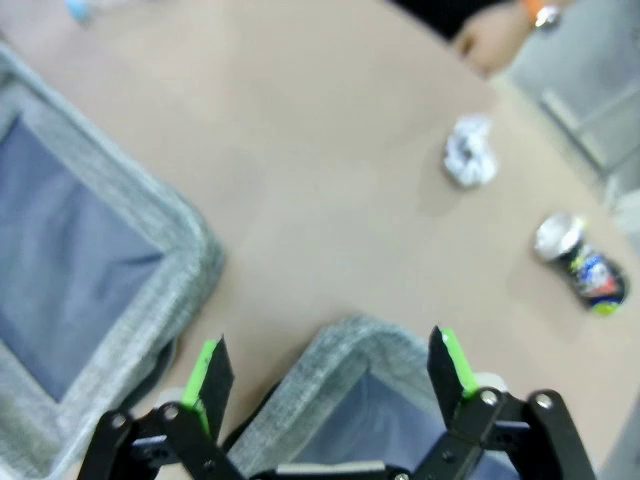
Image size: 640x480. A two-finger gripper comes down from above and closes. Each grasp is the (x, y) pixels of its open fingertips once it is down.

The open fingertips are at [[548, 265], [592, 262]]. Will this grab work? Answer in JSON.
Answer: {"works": false, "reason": "too_narrow"}

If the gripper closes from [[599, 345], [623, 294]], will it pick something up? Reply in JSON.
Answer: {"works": false, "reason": "misses"}

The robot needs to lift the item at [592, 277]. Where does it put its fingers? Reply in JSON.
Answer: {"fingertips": [[561, 296], [588, 237]]}

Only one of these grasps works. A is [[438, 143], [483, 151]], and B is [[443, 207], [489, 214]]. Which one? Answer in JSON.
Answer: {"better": "A", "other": "misses"}

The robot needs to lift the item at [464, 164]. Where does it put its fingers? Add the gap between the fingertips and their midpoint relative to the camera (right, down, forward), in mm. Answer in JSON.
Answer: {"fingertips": [[454, 114], [473, 202]], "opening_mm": 83, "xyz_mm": [126, -80, 294]}

